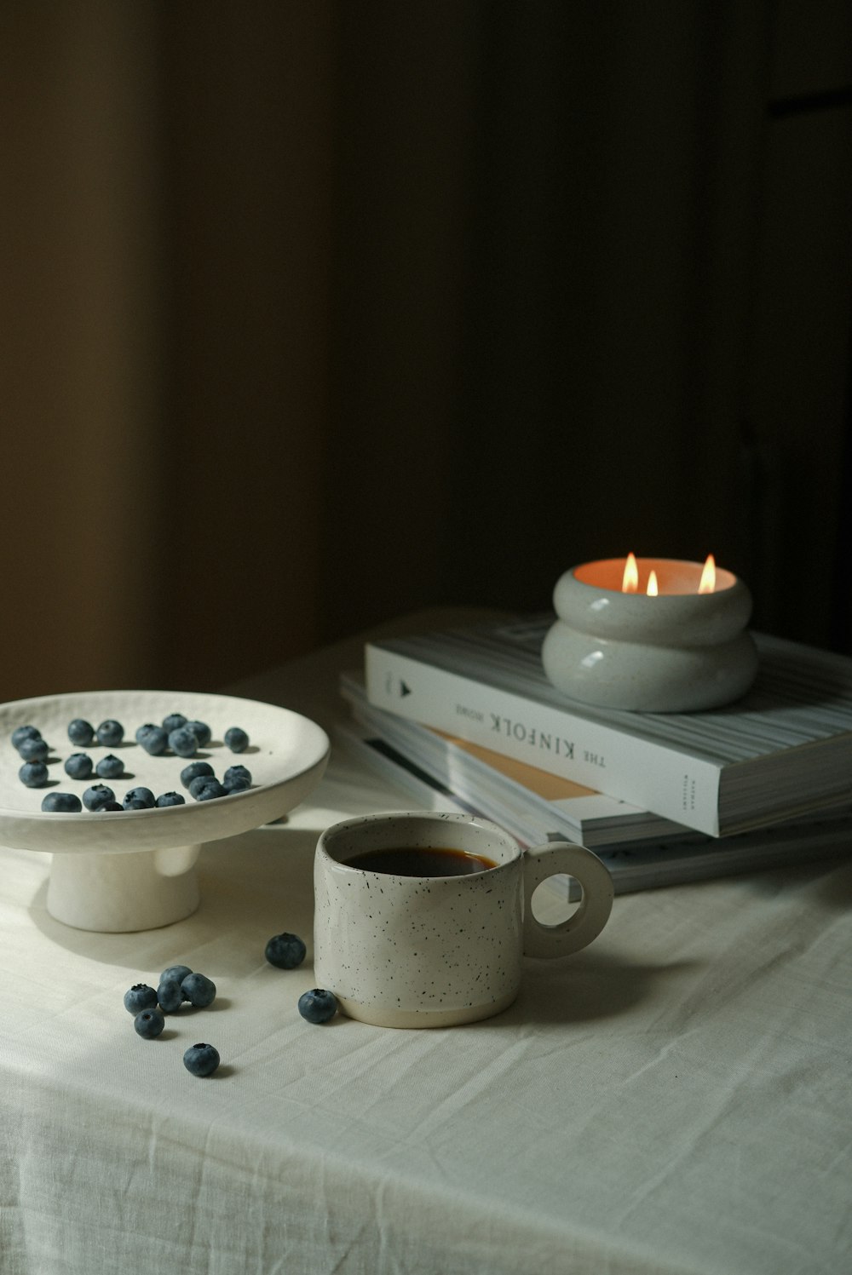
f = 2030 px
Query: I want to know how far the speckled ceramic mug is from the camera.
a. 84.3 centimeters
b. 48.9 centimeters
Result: a. 84.3 centimeters
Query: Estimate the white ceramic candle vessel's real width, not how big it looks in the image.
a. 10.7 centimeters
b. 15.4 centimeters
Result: a. 10.7 centimeters
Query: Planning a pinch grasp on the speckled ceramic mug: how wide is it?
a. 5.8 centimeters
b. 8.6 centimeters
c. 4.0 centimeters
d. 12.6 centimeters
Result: d. 12.6 centimeters
